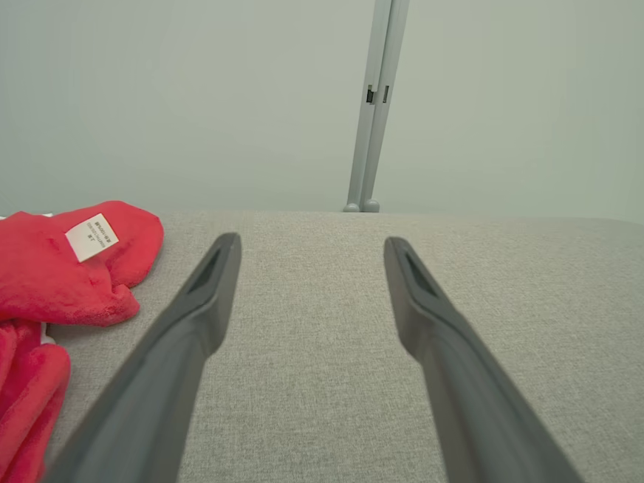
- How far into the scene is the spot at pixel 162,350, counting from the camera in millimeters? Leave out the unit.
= 67
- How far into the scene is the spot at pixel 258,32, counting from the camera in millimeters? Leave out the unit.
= 600
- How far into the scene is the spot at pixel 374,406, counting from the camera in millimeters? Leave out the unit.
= 230
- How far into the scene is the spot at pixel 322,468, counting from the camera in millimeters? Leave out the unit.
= 197
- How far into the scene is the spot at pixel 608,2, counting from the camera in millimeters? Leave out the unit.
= 713
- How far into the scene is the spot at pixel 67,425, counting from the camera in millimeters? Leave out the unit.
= 193
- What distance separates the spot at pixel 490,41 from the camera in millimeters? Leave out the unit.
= 706
